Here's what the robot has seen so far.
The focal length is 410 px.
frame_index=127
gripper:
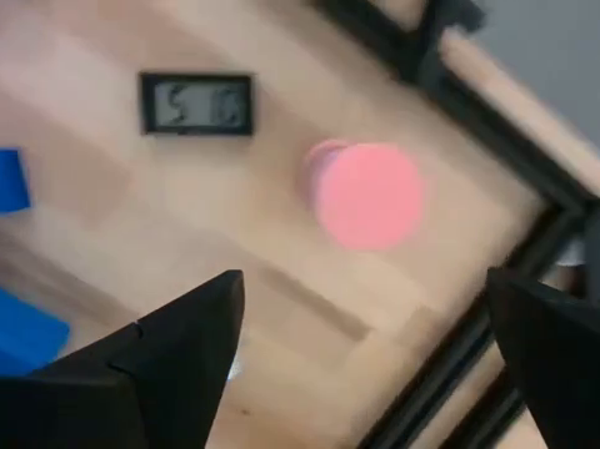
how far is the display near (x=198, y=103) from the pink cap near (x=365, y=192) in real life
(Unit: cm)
12.4 cm.
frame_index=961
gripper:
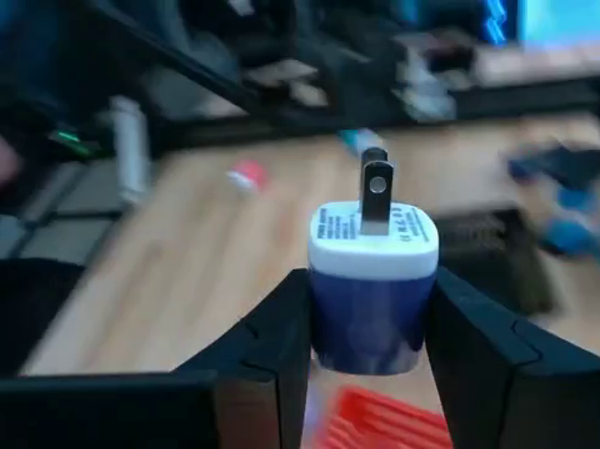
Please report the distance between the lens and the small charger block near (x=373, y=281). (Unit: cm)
8.6 cm.
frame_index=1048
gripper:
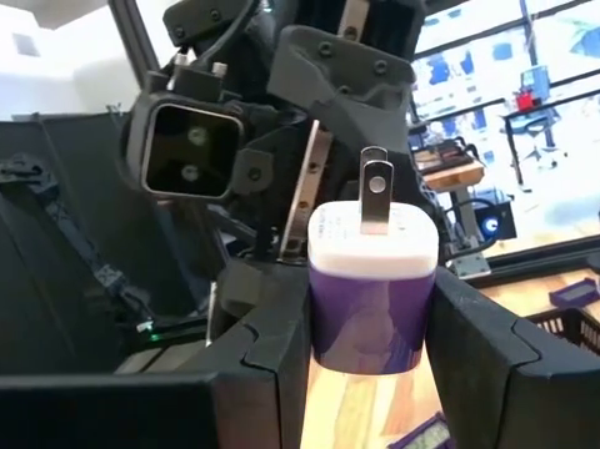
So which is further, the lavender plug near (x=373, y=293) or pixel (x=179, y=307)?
Pixel (x=179, y=307).
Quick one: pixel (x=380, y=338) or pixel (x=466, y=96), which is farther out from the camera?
Pixel (x=466, y=96).
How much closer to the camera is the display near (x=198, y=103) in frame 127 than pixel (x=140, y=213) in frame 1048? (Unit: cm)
298.9 cm.
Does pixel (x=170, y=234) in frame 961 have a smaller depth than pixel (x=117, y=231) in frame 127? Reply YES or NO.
NO.
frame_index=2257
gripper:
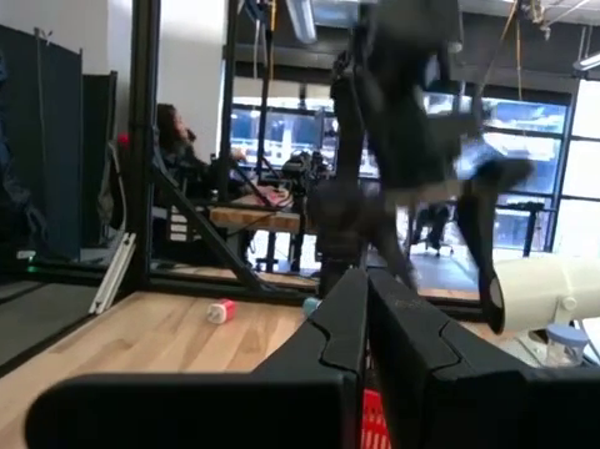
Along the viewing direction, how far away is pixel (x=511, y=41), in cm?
385.2 cm.
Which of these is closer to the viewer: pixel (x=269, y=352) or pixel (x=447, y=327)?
Pixel (x=447, y=327).
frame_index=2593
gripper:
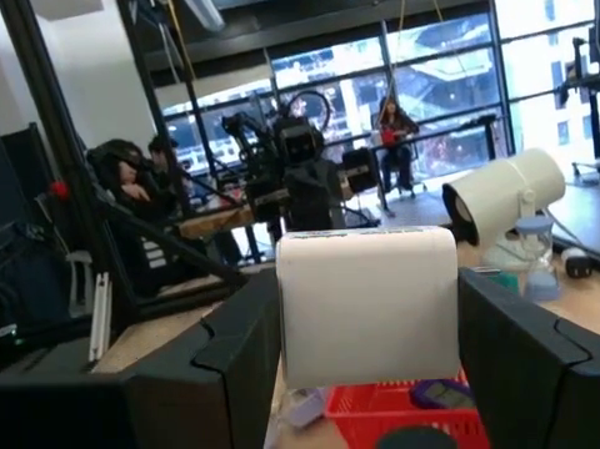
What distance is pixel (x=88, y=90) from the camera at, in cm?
352.4 cm.
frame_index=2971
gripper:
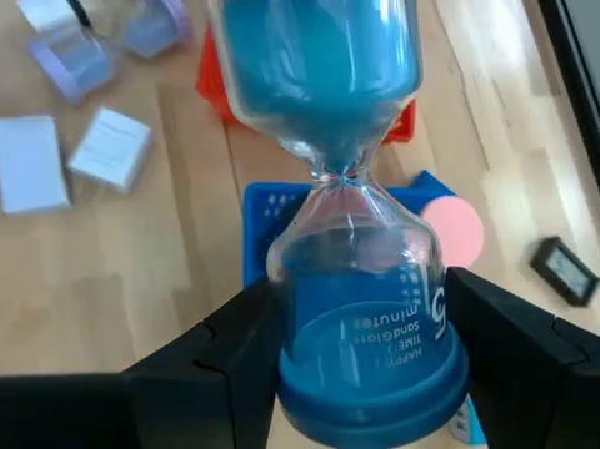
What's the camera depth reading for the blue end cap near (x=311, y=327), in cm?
8.3 cm.
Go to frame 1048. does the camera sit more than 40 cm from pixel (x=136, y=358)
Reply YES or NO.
YES.
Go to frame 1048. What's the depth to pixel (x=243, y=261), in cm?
19.4 cm.
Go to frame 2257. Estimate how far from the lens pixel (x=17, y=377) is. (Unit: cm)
47.8 cm.
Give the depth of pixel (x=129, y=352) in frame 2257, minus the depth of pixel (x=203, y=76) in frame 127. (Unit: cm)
31.6 cm.
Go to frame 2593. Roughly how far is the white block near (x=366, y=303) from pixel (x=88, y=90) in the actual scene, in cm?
402.0 cm.
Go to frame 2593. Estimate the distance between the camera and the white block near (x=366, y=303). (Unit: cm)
9.9 cm.
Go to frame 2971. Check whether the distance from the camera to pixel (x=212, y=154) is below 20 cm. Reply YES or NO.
NO.
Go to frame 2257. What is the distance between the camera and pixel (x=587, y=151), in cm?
378.2 cm.
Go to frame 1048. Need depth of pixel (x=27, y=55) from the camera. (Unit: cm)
325.3 cm.
